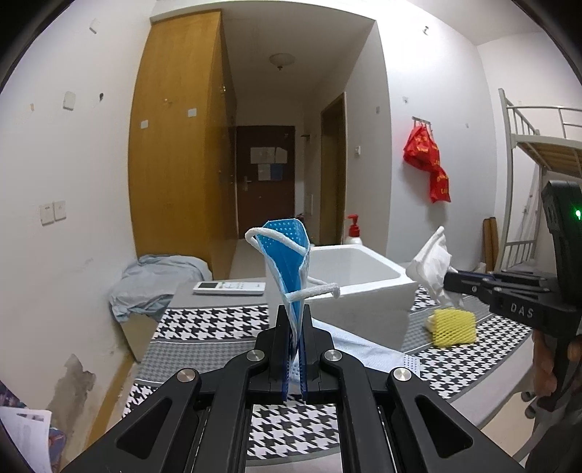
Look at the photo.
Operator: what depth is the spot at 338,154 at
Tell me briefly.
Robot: The depth of the spot at 338,154 is 2.5 meters.
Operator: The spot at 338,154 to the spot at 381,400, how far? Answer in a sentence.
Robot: The estimated distance from the spot at 381,400 to the spot at 338,154 is 2.8 meters.
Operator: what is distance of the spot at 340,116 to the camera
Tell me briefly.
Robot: The spot at 340,116 is at a depth of 2.2 meters.
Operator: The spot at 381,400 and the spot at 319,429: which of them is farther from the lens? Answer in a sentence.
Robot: As for the spot at 381,400 and the spot at 319,429, the farther away is the spot at 319,429.
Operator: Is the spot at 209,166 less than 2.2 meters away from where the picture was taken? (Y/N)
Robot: Y
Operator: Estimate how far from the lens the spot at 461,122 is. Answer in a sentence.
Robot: From the lens, the spot at 461,122 is about 1.4 meters away.
